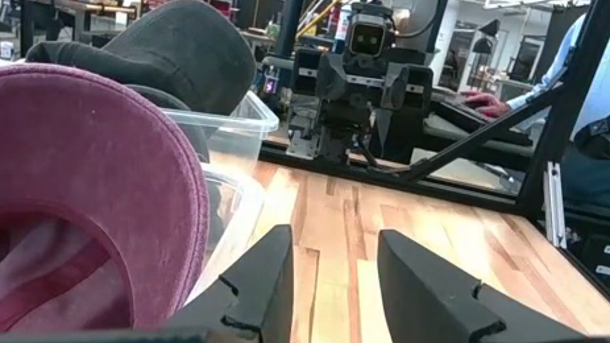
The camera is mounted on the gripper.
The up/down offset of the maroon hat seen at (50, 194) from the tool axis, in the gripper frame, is 2.6 cm down.
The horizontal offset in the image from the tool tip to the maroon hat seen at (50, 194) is 13.4 cm left.
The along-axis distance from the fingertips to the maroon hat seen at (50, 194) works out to 9.5 cm.
